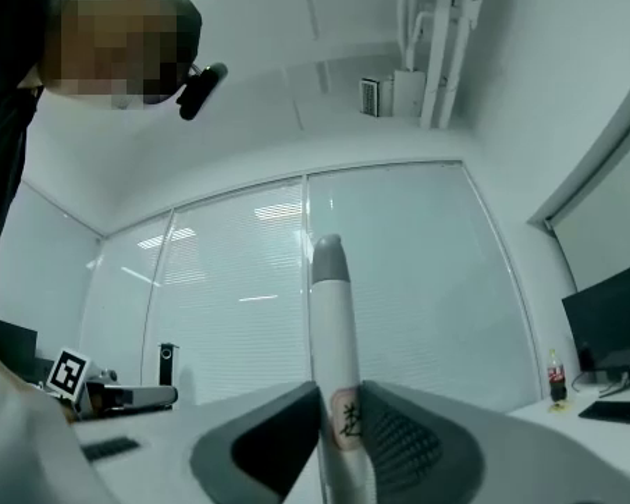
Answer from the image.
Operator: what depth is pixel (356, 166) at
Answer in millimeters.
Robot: 1424
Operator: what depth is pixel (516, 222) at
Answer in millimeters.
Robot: 968
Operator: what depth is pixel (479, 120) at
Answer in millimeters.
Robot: 1286
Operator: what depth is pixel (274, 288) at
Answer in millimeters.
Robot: 1140
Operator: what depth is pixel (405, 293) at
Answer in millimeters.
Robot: 964
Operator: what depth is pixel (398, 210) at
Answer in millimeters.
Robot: 1201
